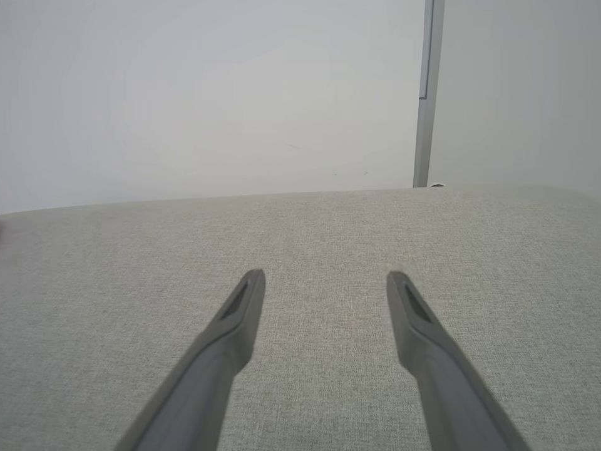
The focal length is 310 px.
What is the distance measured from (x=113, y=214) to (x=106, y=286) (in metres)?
0.194

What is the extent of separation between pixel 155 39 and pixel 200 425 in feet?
2.209

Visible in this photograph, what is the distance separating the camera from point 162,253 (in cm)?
34.5

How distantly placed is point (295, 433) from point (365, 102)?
545 millimetres

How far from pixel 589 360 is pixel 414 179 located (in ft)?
1.626

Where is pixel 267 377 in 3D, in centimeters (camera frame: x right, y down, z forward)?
(-2.2, 10.1, 20.9)

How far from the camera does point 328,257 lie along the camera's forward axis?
0.304 m

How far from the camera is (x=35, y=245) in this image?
1.350 ft

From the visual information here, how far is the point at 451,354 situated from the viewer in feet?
0.227

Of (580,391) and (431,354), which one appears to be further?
(580,391)

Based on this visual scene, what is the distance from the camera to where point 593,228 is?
1.034 ft

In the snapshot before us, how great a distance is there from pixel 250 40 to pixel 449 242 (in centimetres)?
48.6

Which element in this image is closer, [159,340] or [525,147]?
[159,340]

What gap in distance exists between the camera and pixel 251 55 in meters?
0.561

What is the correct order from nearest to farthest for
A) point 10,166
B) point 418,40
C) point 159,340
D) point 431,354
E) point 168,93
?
point 431,354
point 159,340
point 418,40
point 168,93
point 10,166

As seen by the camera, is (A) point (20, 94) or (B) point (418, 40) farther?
(A) point (20, 94)

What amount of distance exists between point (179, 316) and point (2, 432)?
129mm

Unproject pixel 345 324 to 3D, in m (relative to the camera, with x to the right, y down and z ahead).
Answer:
(0.034, 0.076, 0.235)

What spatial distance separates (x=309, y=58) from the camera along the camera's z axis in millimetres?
551

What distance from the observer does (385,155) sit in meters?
0.619

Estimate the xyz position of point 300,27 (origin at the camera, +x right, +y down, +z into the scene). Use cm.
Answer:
(0.0, -34.2, 52.8)

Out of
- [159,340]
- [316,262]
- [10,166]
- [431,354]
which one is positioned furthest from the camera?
[10,166]

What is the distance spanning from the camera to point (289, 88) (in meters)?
0.581
